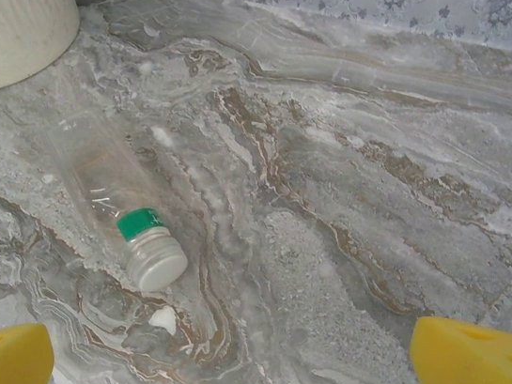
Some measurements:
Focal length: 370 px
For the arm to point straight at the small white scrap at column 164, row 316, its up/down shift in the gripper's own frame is 12.1cm down.
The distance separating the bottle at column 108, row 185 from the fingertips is 26.9cm.
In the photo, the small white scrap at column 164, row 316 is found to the left of the gripper.
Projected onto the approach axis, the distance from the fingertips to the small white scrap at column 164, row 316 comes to 13.7cm.
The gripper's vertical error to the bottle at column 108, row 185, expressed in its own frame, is 5.9cm down.
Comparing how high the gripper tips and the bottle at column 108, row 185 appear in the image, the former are lower.
